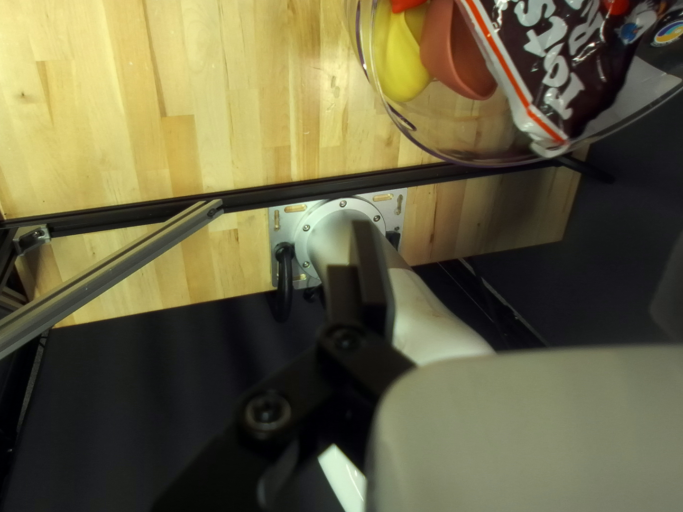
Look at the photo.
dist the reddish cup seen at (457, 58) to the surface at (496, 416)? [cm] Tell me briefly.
My estimate is 36.0 centimetres.

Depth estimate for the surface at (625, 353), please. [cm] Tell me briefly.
I'd say 8.1 centimetres.

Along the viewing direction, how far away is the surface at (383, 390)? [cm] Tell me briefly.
The surface at (383, 390) sits about 9.0 centimetres away.

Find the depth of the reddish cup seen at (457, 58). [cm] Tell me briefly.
Around 38.2 centimetres.

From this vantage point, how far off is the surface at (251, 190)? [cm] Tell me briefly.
Looks like 60.1 centimetres.

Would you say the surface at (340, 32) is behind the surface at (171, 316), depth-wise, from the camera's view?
No.

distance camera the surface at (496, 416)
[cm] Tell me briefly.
The surface at (496, 416) sits about 7.0 centimetres away.

